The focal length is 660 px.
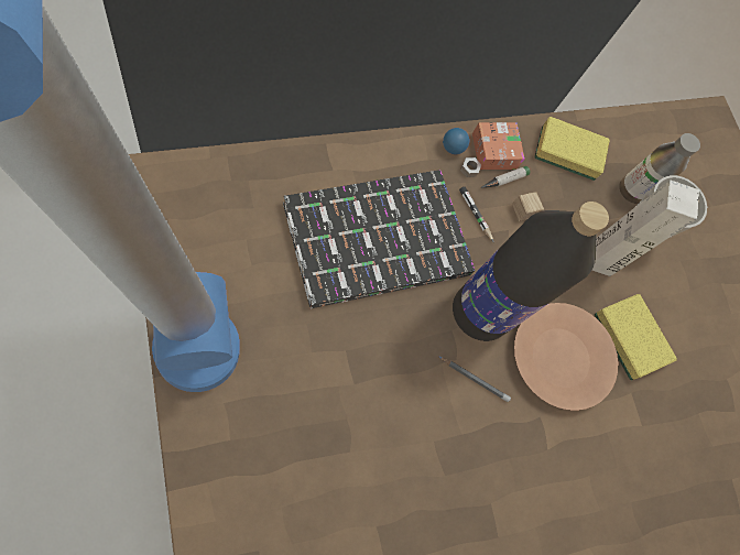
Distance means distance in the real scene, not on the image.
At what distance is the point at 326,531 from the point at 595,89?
164.2 cm

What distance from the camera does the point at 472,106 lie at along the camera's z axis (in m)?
1.581

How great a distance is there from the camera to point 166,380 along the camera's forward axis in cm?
80.8

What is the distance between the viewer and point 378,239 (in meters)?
0.921

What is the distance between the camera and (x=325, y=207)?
3.028 feet

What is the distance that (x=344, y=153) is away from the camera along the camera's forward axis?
38.68 inches

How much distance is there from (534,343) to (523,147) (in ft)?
1.048

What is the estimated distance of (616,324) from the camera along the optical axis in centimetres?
94.0

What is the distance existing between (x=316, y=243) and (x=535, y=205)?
0.331 meters

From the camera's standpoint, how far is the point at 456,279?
0.946 meters

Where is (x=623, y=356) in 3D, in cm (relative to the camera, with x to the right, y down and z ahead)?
(35.4, 11.0, 93.6)

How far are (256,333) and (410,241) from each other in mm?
249

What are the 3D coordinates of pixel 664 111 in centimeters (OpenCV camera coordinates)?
(49.4, -27.8, 112.8)

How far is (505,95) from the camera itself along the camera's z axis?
5.146 feet

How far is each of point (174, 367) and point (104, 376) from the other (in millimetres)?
823

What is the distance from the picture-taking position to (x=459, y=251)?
0.939 meters

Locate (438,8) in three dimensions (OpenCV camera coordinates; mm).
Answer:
(127, -497, 1224)

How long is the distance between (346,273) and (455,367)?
0.633 ft
